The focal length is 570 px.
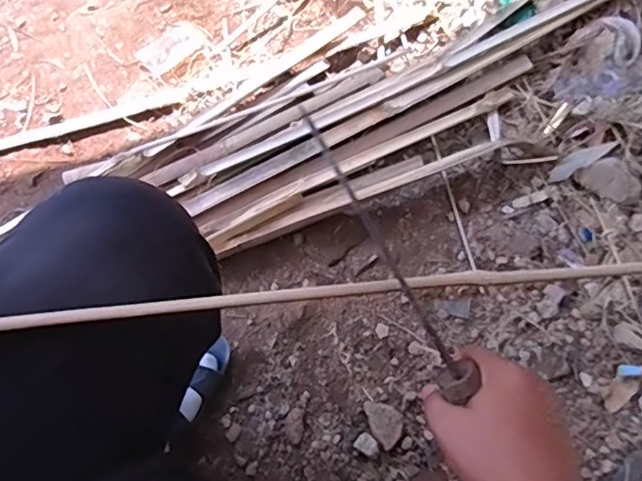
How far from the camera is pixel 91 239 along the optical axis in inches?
15.91

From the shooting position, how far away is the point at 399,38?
1.020 m

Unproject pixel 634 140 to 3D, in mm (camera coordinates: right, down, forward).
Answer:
(487, -157, 918)

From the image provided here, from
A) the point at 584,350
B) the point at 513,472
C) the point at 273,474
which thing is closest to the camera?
the point at 513,472

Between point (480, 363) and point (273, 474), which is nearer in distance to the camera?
point (480, 363)

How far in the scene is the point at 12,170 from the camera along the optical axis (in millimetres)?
886

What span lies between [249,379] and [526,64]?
67.3cm

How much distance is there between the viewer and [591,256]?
881mm

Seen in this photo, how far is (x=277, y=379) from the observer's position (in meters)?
0.788

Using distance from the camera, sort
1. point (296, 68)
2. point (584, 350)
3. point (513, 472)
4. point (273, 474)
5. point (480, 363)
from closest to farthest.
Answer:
point (513, 472), point (480, 363), point (273, 474), point (584, 350), point (296, 68)

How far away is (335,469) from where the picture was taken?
0.750 meters

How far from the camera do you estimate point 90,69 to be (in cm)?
97.4

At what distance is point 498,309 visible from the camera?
0.852 m

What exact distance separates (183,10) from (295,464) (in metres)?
0.808

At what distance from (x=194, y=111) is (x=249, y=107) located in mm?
94

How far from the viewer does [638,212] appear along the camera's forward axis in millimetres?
906

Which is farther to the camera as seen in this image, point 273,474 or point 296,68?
point 296,68

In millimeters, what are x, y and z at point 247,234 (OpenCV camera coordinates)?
(-108, -8, 827)

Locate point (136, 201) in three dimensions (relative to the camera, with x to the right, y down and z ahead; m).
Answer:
(-0.145, -0.031, 0.438)

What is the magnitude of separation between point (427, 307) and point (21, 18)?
887 millimetres

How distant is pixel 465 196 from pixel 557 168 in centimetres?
15.0

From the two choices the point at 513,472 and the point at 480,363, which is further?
the point at 480,363

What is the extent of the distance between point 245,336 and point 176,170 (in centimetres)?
27.7
